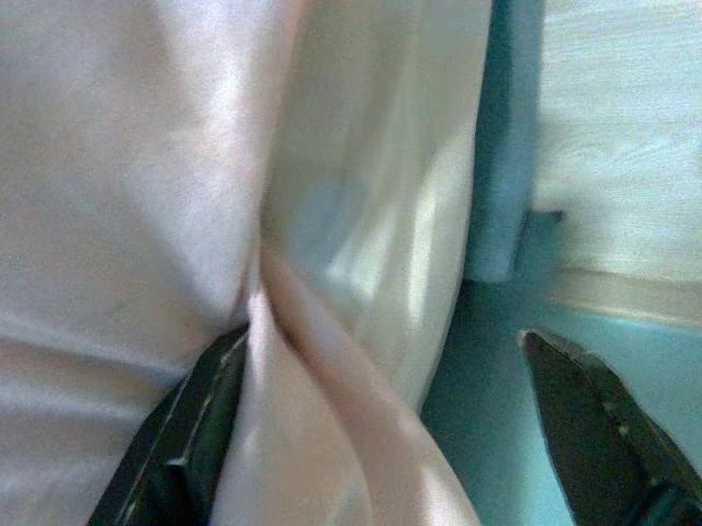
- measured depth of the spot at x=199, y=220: 8.9 cm.
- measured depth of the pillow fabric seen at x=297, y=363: 10.0 cm.
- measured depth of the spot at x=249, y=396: 8.8 cm.
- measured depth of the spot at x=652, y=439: 7.1 cm.
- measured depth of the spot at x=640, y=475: 6.8 cm.
